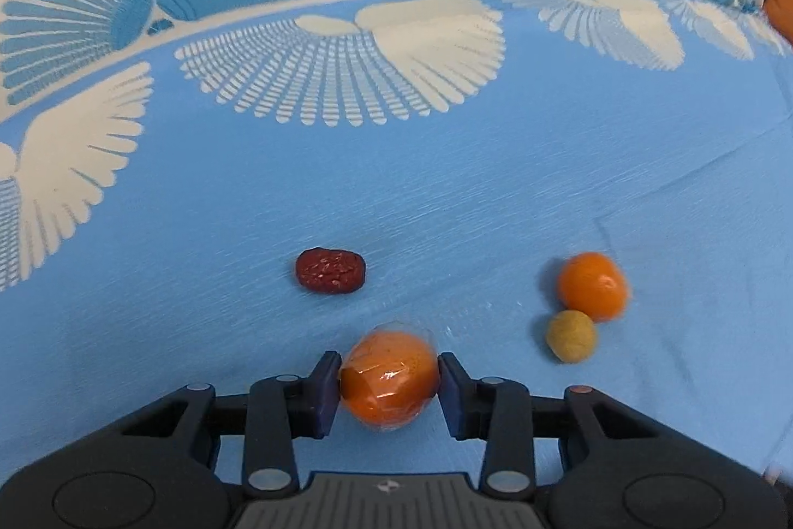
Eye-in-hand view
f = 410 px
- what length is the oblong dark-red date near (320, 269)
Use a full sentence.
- The actual length of the oblong dark-red date near (320, 269) is close to 3.3 cm.
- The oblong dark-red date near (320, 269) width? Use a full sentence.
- A gripper closing on the oblong dark-red date near (320, 269) needs an opening of about 2.0 cm.
